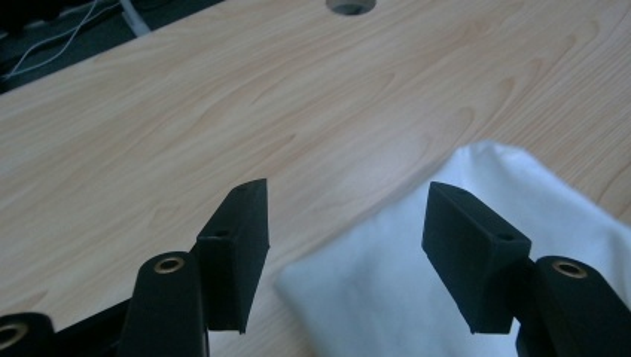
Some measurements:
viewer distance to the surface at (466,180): 20cm.
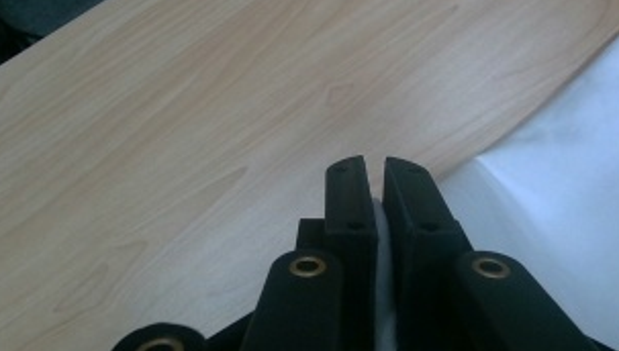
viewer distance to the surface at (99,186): 29cm.
